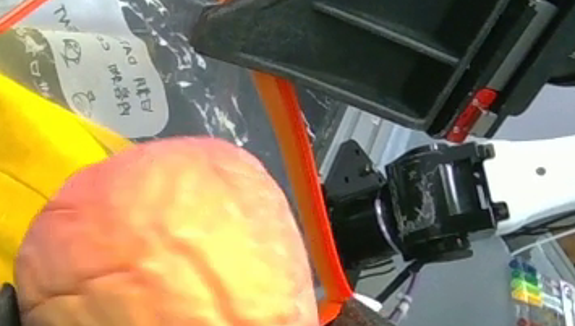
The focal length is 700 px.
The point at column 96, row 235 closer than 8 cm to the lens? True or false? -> false
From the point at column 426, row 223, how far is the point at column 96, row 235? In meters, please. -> 0.446 m
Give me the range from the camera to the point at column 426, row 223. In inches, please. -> 21.4 in
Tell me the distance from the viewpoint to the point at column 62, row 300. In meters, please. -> 0.119 m
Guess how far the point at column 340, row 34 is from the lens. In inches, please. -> 8.6 in
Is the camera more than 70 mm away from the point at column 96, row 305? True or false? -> true
